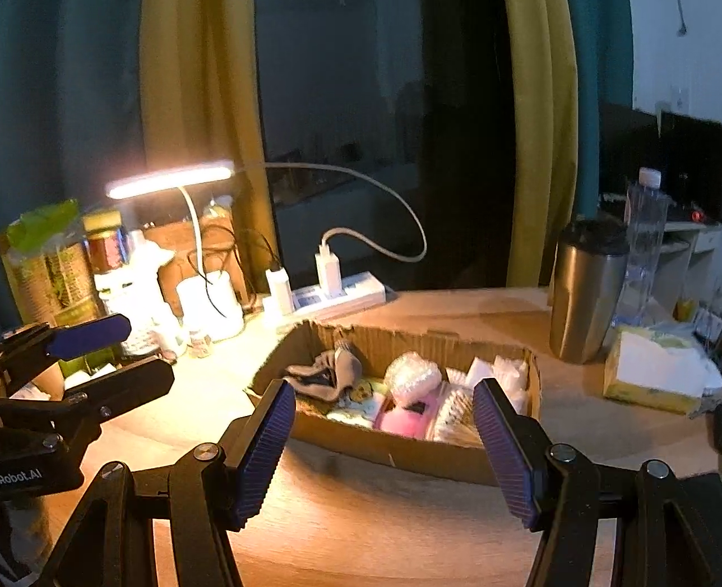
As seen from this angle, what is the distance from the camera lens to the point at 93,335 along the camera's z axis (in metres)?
0.166

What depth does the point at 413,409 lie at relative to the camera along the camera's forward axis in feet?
1.002

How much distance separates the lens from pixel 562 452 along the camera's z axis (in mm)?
71

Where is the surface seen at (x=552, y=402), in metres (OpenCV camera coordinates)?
(0.208, 0.120, 0.323)

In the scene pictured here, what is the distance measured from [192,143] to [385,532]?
67.5cm

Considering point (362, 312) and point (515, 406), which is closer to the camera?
point (515, 406)

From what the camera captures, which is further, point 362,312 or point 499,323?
point 362,312

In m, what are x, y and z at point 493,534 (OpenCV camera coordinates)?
(0.102, 0.193, 0.211)

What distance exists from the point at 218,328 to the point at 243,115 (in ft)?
1.194

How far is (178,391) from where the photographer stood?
1.312 ft

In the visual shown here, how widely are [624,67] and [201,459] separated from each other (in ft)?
5.595

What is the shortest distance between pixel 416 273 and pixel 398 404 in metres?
0.716

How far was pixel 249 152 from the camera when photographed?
0.557m

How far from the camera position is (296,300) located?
53.2 cm

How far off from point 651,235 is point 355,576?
49.5cm

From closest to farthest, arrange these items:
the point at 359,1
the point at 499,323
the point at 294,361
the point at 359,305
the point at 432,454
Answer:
the point at 432,454, the point at 294,361, the point at 499,323, the point at 359,305, the point at 359,1

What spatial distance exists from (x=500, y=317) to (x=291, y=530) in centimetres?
39.6

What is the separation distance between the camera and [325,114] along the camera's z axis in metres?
0.757

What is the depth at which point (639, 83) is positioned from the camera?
1.080 m

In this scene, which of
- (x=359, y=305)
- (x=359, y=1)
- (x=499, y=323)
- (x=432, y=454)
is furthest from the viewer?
(x=359, y=1)

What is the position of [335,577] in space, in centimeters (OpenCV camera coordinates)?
(-2.4, 21.7, 19.8)

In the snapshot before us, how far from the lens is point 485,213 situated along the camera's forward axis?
970 mm

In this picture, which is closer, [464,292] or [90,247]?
[90,247]
